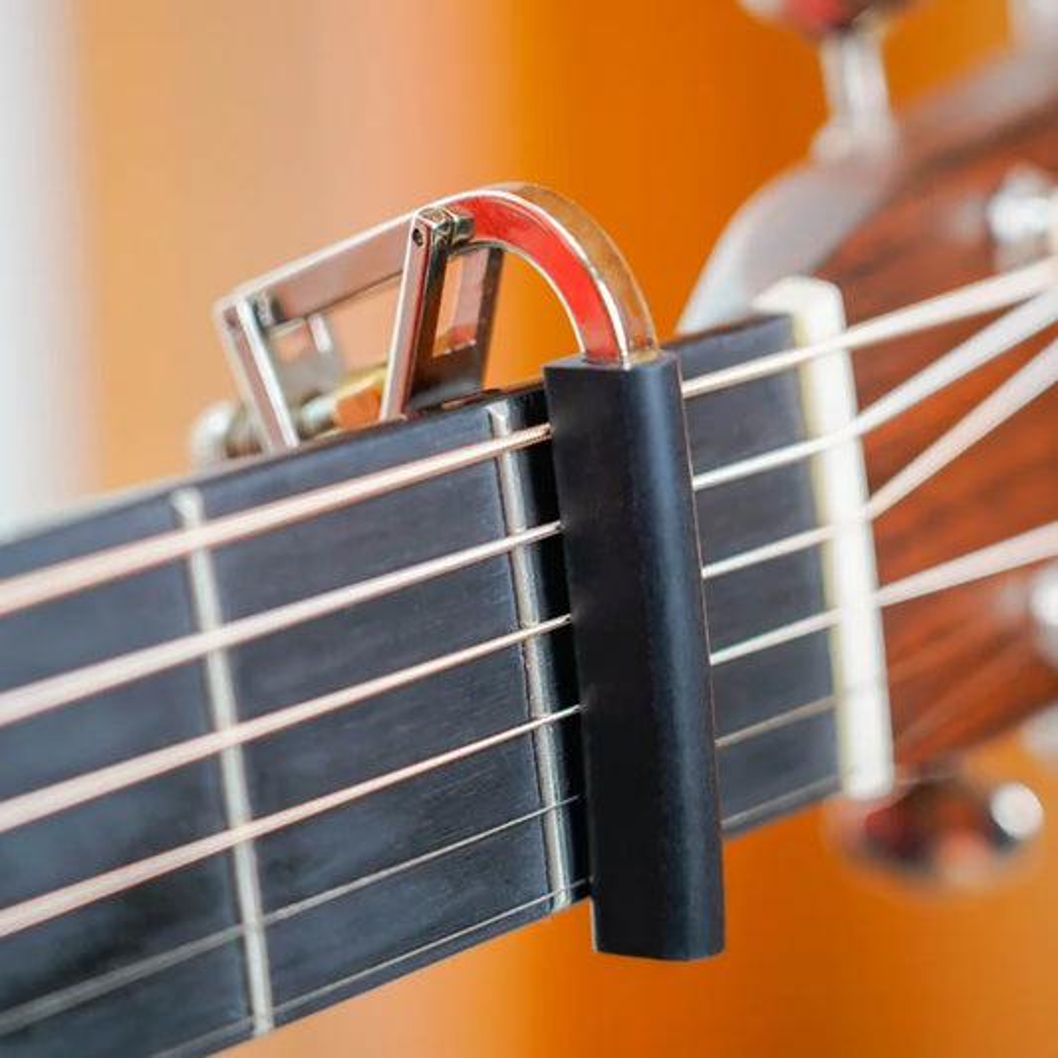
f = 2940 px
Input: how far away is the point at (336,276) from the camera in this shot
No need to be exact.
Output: 26 cm.
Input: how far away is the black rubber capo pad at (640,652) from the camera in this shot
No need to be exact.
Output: 24 cm.
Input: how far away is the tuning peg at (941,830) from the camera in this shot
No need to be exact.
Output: 32 cm.
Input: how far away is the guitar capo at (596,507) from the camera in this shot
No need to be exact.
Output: 23 cm.
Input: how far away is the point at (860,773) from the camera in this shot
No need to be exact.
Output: 28 cm.
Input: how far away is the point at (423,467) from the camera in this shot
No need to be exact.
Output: 23 cm.
